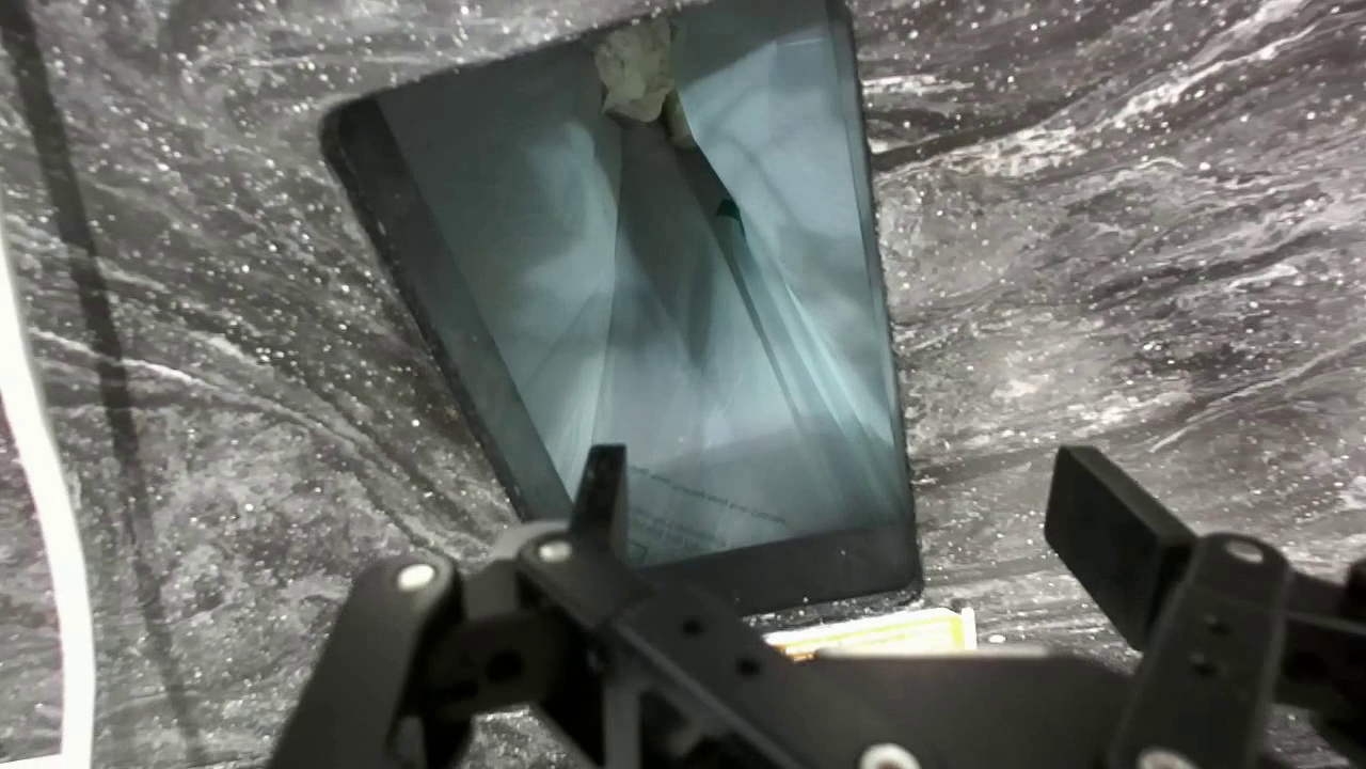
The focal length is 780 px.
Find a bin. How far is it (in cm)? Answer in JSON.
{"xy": [455, 311], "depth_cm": 24.6}
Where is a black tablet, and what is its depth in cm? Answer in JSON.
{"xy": [511, 215], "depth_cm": 22.8}
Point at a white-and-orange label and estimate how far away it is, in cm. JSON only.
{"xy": [887, 632], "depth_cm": 33.7}
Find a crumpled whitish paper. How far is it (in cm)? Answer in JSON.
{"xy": [638, 71], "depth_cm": 20.5}
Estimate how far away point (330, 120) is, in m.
0.211
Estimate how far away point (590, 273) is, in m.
0.239
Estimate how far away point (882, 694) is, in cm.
8.8
